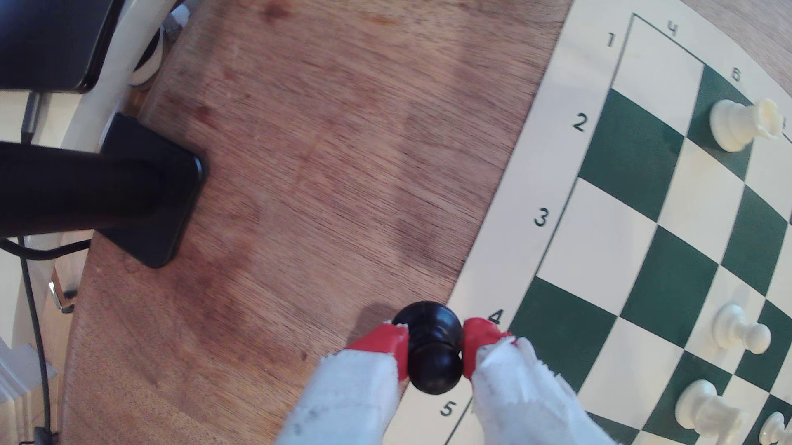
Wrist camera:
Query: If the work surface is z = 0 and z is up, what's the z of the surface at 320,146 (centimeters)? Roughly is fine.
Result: Its height is 0 cm.
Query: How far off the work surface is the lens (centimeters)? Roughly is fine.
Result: The camera is at 17 cm.
